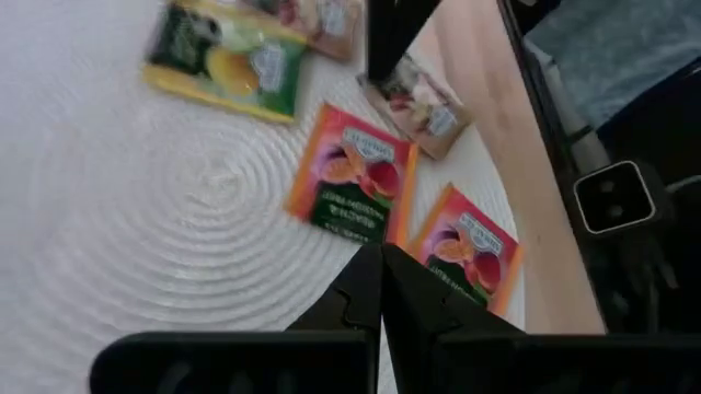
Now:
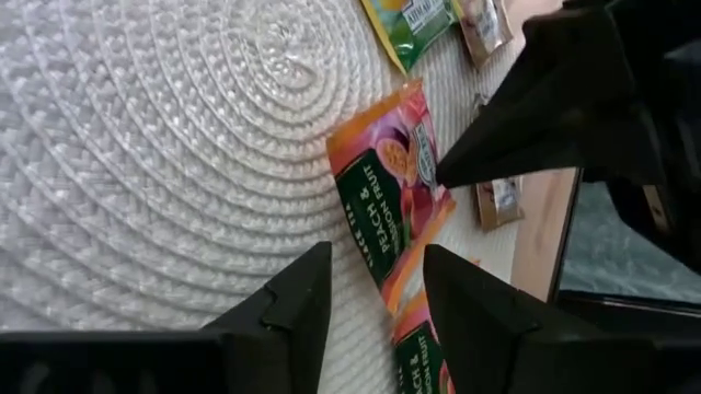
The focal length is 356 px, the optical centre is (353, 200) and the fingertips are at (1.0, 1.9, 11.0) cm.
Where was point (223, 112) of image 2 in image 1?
[200, 245]
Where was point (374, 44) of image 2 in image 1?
[258, 122]
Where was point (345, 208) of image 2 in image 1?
[325, 227]
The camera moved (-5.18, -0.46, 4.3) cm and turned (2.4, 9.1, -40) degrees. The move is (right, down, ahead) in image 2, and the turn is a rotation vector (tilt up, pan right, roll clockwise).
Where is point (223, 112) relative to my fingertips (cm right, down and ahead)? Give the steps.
Same point in image 1: (200, 245)
Lens distortion: small
Corrected for the turn = (200, 245) rotated by (-2.4, -9.1, 40) degrees = (134, 125)
Shift in x = 134 − 223 = -89 px
Pixels from centre = 134 − 353 = -219 px
Depth = (focal length × move right − pixels from centre × move ahead) ÷ shift = (356 × (-5.18) − (-219) × 4.3) ÷ (-89) = (-1844.08 − (-941.7)) ÷ (-89) = -902.38 ÷ (-89) = 10.1 cm
Right of the camera = (x − centre x) × depth ÷ focal length = (223 − 353) × 10.1 ÷ 356 = -3.7 cm
Down from the camera = (y − centre y) × depth ÷ focal length = (112 − 200) × 10.1 ÷ 356 = -2.5 cm
Offset = (right, down, depth) − fingertips = (-3.7, -2.5, 10.1) − (1.0, 1.9, 11.0) = (-4.7, -4.4, -0.9) cm
Is that point where the fingertips would close? no
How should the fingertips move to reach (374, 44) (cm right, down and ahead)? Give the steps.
Same point in image 1: (258, 122)
Lens distortion: small
Corrected for the turn = (258, 122) rotated by (-2.4, -9.1, 40) degrees = (272, 70)
Shift in x = 272 − 374 = -102 px
Pixels from centre = 272 − 353 = -81 px
Depth = (focal length × move right − pixels from centre × move ahead) ÷ shift = (356 × (-5.18) − (-81) × 4.3) ÷ (-102) = (-1844.08 − (-348.3)) ÷ (-102) = -1495.78 ÷ (-102) = 14.7 cm
Right of the camera = (x − centre x) × depth ÷ focal length = (374 − 353) × 14.7 ÷ 356 = 0.9 cm
Down from the camera = (y − centre y) × depth ÷ focal length = (44 − 200) × 14.7 ÷ 356 = -6.4 cm
Offset = (right, down, depth) − fingertips = (0.9, -6.4, 14.7) − (1.0, 1.9, 11.0) = (-0.1, -8.3, 3.7) cm
Is that point where the fingertips would close? no
